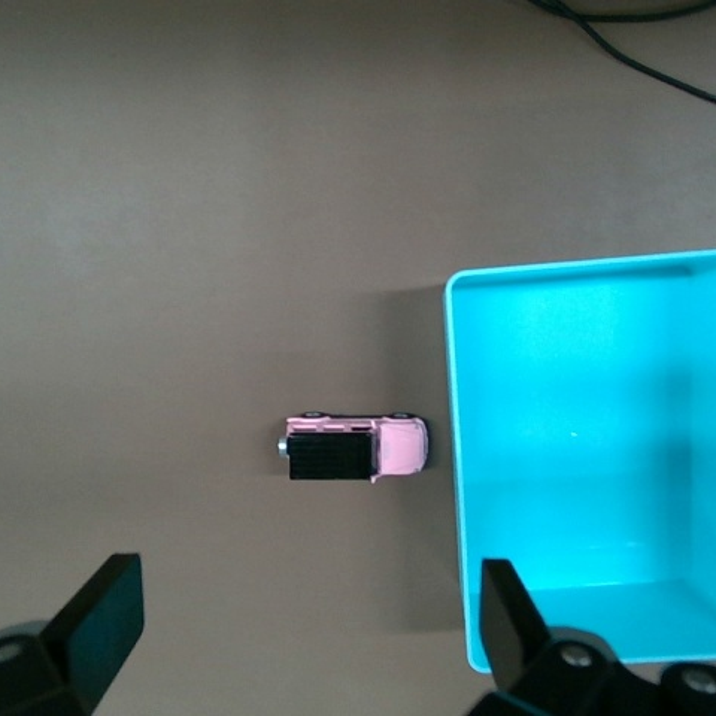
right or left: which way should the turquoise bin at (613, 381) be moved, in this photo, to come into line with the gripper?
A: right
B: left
B
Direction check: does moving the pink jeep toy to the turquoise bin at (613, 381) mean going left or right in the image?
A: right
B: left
A
